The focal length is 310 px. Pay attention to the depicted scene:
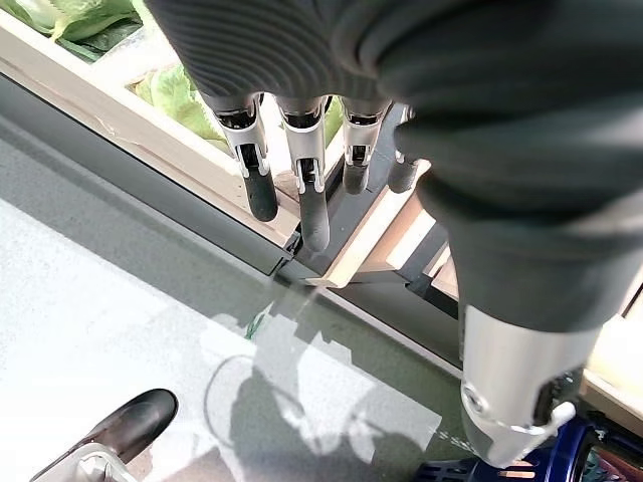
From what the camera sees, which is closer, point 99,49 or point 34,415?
point 99,49

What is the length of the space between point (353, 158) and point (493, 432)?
11.6 cm

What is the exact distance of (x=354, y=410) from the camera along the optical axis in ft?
2.044

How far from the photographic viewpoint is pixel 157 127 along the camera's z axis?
160mm

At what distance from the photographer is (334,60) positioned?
6.8 cm

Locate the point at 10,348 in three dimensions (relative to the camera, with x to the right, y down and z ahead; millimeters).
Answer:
(-489, 135, 479)

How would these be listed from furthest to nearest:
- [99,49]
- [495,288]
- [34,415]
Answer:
[34,415], [99,49], [495,288]

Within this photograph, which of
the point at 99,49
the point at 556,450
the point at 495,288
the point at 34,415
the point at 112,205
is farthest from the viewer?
the point at 112,205

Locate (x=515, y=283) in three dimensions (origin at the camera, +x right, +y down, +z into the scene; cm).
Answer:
(3.3, 0.4, 5.5)

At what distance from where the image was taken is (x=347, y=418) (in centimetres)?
61.4

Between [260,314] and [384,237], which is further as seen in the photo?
[260,314]

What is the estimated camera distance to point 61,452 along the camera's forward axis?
0.458 m

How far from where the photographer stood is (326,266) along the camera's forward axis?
256mm

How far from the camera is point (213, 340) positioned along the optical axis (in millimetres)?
581

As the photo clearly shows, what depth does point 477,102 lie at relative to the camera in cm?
4.7

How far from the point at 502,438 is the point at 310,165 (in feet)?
0.394

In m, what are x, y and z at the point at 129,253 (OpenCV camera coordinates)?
(-0.370, -0.014, 0.585)

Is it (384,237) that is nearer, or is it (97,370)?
(384,237)

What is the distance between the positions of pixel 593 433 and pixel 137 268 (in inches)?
28.09

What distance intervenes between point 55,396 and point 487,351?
639 mm

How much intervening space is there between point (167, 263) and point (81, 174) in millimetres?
242

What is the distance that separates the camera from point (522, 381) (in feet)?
0.215

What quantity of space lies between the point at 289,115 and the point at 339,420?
611 millimetres
